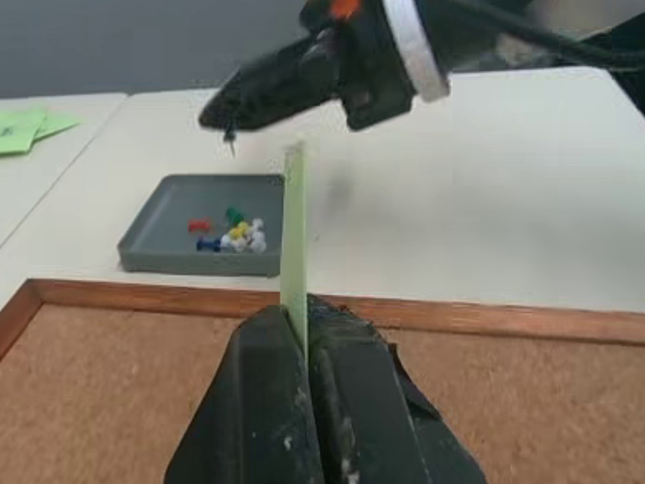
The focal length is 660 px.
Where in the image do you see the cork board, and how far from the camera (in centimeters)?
[9,479], 21.2 centimeters

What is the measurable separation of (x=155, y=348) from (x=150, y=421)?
0.04 m

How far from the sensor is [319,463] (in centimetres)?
6.1

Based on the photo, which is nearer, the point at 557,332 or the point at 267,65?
the point at 557,332

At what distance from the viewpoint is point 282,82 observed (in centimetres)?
30.3

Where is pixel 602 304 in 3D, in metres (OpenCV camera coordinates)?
(0.122, 0.028, 0.301)

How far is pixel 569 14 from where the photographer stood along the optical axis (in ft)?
0.86

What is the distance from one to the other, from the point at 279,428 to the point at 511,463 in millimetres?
174

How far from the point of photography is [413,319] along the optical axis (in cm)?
27.5

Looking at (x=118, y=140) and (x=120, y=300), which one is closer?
(x=120, y=300)

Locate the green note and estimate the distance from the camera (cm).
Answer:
(294, 234), 10.8 cm

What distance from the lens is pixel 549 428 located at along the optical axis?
226mm

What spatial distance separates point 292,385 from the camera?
68 millimetres

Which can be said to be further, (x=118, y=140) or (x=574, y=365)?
(x=118, y=140)

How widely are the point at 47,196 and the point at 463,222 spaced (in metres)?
0.27

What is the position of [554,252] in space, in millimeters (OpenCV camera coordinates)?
(113, 6, 336)

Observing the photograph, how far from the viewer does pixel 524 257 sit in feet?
1.09

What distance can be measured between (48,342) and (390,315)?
148 millimetres

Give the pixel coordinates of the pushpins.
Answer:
(236, 231)

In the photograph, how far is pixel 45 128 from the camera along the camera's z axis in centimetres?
53.3

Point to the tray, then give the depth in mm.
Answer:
(155, 234), 359 mm
